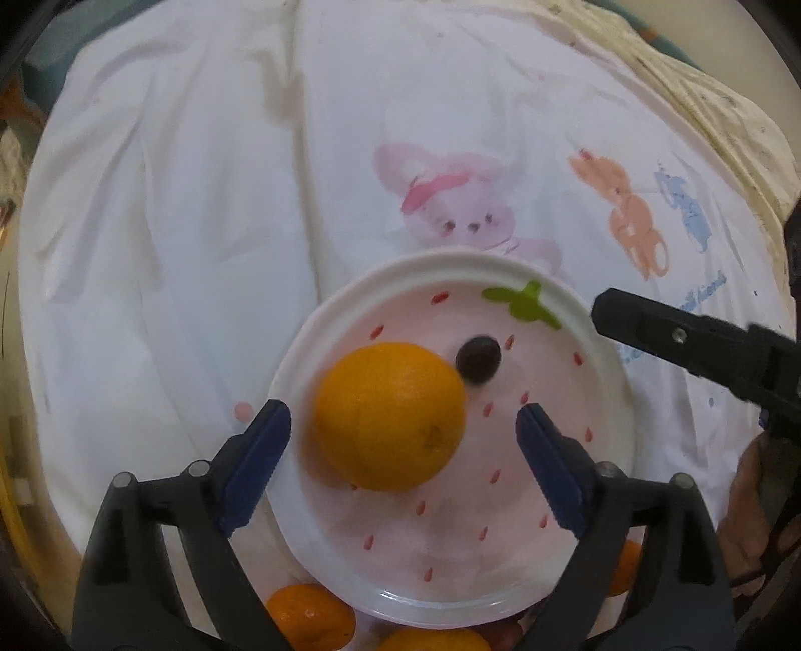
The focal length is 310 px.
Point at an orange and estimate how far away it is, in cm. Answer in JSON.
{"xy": [388, 415], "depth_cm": 10.2}
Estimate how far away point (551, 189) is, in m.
0.199
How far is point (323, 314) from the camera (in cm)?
13.4
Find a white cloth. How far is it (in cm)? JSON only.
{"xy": [199, 225], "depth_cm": 14.3}
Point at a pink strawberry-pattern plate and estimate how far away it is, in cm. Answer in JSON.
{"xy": [526, 540], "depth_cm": 13.1}
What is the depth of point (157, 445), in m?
0.106
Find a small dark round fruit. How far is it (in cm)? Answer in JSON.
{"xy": [477, 358], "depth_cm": 14.7}
